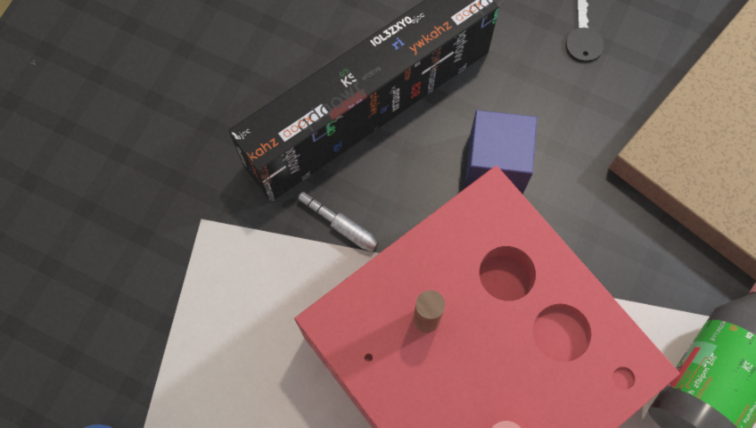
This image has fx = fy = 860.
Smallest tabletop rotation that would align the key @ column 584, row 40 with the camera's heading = 6 degrees
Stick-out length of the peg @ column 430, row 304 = 4 centimetres
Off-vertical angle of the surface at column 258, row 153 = 90 degrees
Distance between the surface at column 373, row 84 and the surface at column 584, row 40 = 17 centimetres
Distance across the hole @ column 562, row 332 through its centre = 3 centimetres
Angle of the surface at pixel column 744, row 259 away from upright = 0 degrees
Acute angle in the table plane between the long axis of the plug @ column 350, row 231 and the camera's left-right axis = 36 degrees
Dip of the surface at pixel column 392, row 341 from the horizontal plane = 0 degrees
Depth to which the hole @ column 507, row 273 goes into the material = 2 centimetres
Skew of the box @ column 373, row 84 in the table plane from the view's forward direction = 54 degrees
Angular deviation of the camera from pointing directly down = 18 degrees
